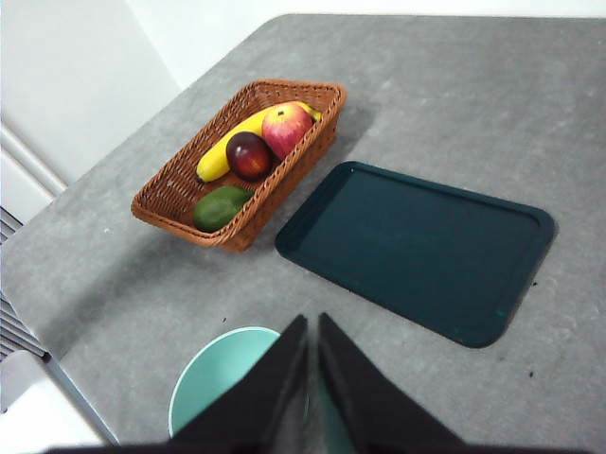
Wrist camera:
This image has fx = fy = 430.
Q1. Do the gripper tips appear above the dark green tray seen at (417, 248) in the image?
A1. No.

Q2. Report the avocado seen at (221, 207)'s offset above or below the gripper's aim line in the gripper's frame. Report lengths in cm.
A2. Move the gripper 9.1cm down.

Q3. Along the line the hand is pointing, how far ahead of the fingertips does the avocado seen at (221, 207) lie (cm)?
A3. Around 37.6cm forward.

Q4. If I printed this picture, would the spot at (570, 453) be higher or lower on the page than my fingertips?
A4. In the picture, the spot at (570, 453) appears lower than the fingertips.

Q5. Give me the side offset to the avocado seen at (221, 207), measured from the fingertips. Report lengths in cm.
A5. It comes to 10.6cm left.

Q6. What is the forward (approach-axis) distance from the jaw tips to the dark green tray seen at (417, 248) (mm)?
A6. Approximately 303mm.

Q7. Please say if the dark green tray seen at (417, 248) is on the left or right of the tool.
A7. right

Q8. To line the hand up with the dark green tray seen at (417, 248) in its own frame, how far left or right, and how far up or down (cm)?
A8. You'd move 11.1cm right and 11.1cm down.

